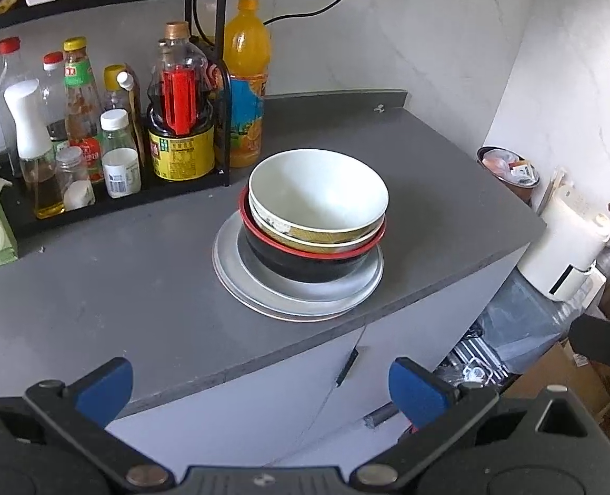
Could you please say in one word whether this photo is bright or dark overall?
Bright
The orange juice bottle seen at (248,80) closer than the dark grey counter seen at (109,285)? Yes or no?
no
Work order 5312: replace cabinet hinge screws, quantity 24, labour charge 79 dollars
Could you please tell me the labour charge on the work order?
79 dollars
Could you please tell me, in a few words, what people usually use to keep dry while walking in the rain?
An umbrella or raincoat
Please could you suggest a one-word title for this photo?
Kitchen
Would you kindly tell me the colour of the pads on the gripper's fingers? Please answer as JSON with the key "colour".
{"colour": "blue"}
